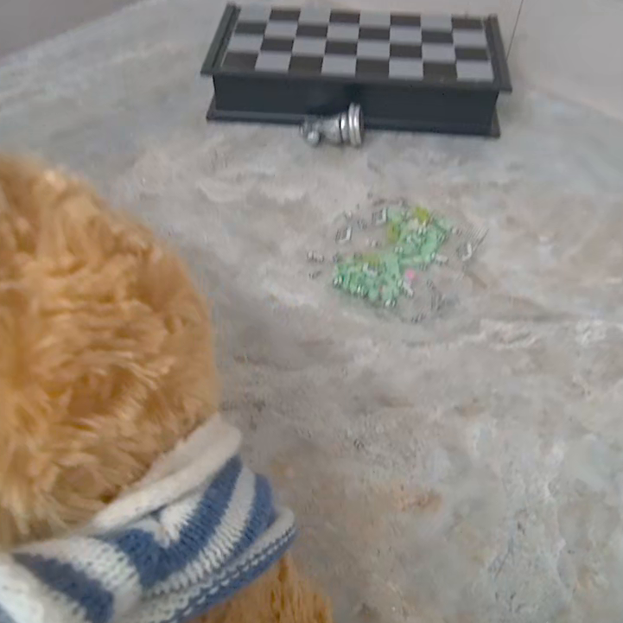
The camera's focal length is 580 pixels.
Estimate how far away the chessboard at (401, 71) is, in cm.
47.1
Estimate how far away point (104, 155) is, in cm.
47.0
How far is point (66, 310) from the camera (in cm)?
12.5
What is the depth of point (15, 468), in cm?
11.9
